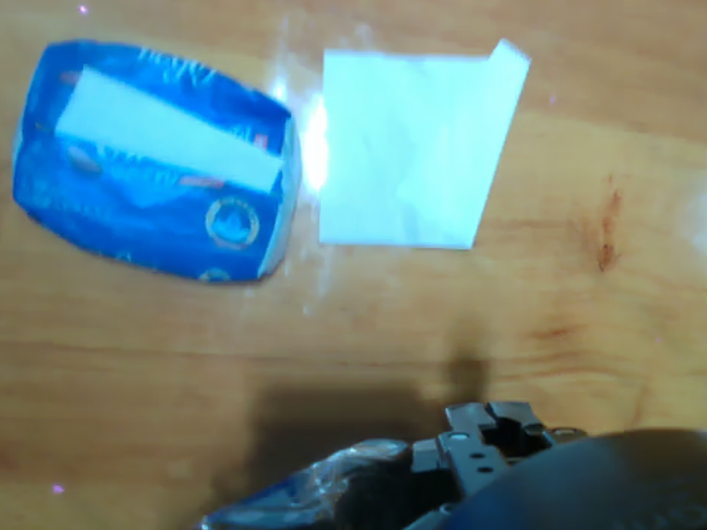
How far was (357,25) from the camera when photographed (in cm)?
41.8

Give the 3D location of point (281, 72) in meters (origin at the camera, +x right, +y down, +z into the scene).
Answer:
(-0.044, -0.118, 0.415)

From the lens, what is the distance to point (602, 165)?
1.423ft

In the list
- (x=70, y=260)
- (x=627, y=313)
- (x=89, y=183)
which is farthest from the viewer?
(x=627, y=313)

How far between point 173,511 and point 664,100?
1.337 feet

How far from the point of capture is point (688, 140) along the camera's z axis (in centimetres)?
43.8

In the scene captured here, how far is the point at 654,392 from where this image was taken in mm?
441

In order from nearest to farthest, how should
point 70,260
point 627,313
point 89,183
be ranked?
point 89,183 < point 70,260 < point 627,313

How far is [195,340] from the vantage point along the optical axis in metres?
0.417

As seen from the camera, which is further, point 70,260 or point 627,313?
point 627,313

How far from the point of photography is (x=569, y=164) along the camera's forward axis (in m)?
0.432

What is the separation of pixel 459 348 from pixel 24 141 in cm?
27.7

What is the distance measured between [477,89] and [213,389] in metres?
0.250

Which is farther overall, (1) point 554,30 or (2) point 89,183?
(1) point 554,30

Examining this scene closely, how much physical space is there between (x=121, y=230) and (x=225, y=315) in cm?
8.1

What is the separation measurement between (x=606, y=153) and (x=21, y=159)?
1.139ft

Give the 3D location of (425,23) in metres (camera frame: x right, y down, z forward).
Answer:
(0.045, -0.151, 0.421)

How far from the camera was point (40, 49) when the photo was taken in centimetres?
40.4

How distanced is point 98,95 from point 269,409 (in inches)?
8.14

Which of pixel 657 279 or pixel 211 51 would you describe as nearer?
pixel 211 51

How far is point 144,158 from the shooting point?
0.370m

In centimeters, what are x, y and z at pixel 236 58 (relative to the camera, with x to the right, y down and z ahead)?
(-7.1, -12.5, 41.3)

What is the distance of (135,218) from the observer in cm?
37.6
